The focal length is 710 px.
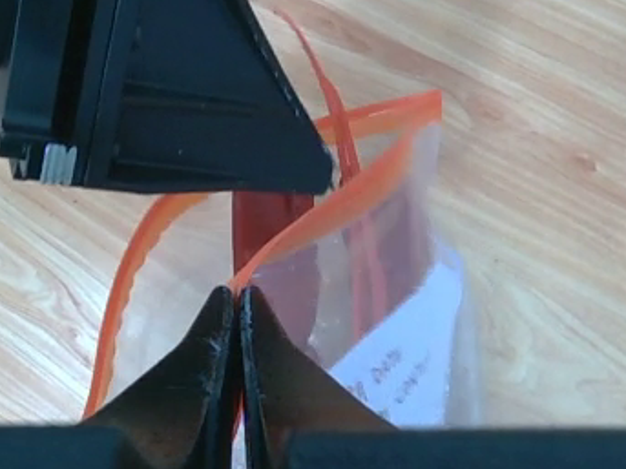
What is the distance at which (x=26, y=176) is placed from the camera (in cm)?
14.2

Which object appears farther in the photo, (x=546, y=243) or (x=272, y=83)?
(x=546, y=243)

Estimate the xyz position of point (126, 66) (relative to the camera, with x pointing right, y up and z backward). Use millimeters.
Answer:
(-44, 40, -164)

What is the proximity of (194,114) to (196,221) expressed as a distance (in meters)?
0.16

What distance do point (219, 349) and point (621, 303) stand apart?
9.72 inches

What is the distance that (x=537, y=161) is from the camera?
12.68 inches

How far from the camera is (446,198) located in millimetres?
323

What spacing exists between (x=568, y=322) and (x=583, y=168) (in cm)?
6.7

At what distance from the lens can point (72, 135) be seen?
0.15 meters

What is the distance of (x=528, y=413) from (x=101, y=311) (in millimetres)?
194

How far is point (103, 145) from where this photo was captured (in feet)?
0.52

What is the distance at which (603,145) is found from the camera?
32.1 cm

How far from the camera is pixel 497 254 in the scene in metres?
0.32

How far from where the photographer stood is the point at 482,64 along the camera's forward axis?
332mm

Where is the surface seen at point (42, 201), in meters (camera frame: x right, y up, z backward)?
(-0.134, 0.016, -0.340)

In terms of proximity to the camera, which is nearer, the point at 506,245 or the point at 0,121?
the point at 0,121

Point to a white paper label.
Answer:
(407, 354)

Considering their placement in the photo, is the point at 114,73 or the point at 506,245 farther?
the point at 506,245
